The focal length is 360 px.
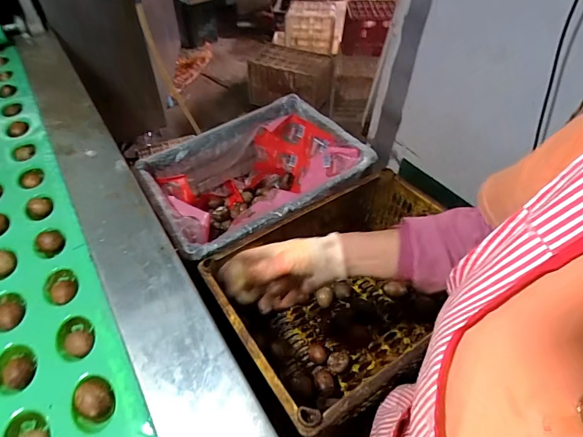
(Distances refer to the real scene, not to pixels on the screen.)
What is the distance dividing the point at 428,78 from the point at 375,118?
328 mm

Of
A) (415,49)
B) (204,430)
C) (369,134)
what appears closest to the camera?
(204,430)

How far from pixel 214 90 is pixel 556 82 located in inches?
83.38

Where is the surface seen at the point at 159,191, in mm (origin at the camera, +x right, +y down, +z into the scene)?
(-283, -57, 749)

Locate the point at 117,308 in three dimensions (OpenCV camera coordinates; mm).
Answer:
(-250, 130, 497)

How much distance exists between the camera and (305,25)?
8.090 feet

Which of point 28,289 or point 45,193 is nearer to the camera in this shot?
point 28,289

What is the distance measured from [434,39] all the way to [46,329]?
1332 mm

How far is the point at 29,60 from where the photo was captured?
101.6 cm

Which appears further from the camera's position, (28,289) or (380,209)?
(380,209)

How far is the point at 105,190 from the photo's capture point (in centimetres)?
64.4

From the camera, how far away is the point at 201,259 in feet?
2.046

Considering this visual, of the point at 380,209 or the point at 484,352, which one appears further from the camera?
the point at 380,209

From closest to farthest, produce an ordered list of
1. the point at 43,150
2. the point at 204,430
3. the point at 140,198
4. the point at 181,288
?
1. the point at 204,430
2. the point at 181,288
3. the point at 140,198
4. the point at 43,150

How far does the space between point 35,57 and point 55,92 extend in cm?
26.1

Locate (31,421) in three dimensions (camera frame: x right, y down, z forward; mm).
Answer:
(-335, 261, 436)

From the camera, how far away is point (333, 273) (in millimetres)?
467

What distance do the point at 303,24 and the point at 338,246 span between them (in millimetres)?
2373

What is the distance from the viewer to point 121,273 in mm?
529

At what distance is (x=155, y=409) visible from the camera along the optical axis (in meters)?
0.424

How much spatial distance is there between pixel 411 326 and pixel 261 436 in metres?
0.446

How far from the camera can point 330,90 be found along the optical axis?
91.10 inches

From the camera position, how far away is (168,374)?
446 millimetres
